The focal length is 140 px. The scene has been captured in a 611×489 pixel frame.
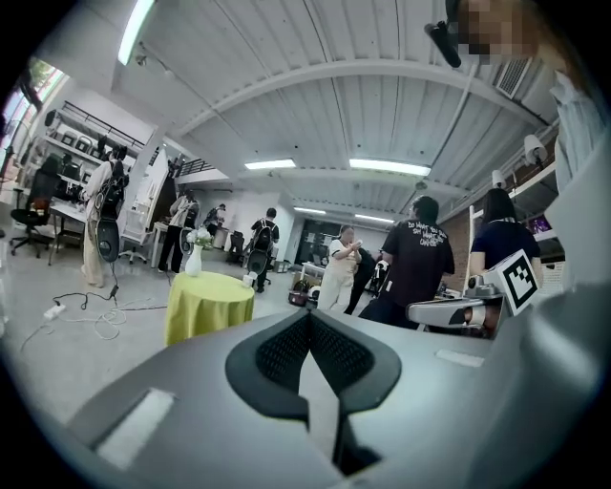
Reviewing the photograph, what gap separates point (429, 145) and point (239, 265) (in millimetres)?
5331

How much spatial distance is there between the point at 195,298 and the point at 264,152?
3.14 meters

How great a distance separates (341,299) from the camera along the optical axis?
1.73 m

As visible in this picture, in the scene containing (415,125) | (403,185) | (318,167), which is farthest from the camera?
(318,167)

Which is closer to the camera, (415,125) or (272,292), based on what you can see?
(415,125)

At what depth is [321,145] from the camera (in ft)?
7.37

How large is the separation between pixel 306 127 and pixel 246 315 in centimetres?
252.9

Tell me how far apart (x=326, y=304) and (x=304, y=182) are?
3.27 m

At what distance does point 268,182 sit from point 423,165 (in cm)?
401.9

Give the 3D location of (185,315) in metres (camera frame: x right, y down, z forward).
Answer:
(-0.593, 0.357, 0.535)

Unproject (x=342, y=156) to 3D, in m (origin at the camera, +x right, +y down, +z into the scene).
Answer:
(0.643, -1.602, 2.400)

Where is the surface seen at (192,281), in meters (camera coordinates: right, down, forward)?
(-0.661, 0.223, 0.686)

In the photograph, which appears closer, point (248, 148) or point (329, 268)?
point (329, 268)

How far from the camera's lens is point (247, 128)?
2079 mm

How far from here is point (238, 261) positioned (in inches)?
178.47

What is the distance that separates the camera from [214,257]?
12.437 feet

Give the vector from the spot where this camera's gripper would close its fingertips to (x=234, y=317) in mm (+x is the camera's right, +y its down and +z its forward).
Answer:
(-391, 341, 550)

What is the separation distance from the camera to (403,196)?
3102mm

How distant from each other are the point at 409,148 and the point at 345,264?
202.1 centimetres

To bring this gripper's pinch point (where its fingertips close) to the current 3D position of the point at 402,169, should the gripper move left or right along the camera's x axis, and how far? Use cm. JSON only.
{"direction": "right", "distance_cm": 136.2}

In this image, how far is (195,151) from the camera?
8.597 feet

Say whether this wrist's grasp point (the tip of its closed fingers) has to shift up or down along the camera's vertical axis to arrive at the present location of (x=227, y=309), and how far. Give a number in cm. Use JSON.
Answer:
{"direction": "down", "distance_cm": 28.1}

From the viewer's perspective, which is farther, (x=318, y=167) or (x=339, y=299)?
(x=318, y=167)

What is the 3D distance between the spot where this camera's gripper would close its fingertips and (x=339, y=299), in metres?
1.81

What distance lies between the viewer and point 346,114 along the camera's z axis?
59.14 inches

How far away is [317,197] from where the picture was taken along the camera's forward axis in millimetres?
4626

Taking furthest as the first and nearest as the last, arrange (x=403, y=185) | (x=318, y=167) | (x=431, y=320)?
(x=318, y=167) > (x=403, y=185) > (x=431, y=320)
